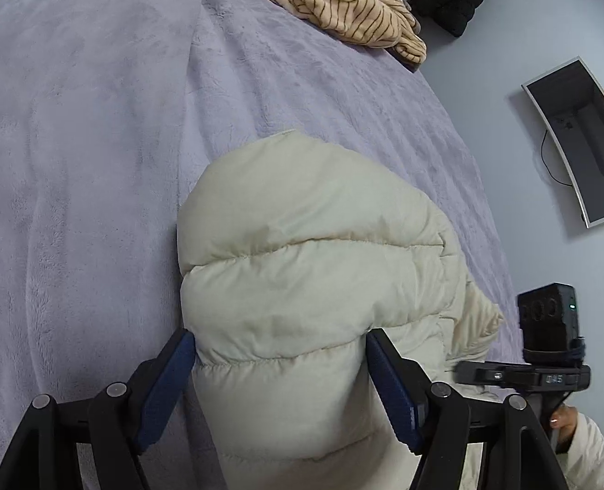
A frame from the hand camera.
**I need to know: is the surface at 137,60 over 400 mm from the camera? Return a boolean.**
False

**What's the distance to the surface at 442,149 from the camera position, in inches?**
Close to 20.6 in.

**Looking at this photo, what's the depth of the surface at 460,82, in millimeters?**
That's 1282 mm.

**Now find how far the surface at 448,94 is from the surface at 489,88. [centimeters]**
Estimated: 27.3 cm.

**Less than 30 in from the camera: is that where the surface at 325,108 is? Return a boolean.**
True

